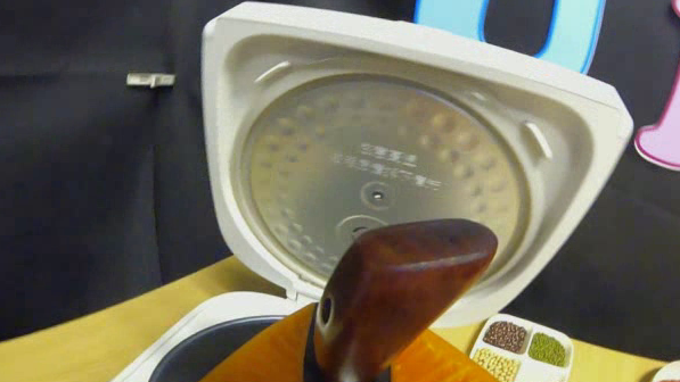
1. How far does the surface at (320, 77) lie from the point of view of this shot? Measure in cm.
18.9 centimetres
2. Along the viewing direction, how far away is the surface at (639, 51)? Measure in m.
0.366 metres
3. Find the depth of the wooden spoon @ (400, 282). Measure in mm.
75 millimetres
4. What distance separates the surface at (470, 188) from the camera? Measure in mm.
204 millimetres
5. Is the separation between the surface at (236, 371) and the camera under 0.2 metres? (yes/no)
Yes
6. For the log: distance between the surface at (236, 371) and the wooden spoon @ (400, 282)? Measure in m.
0.059 metres
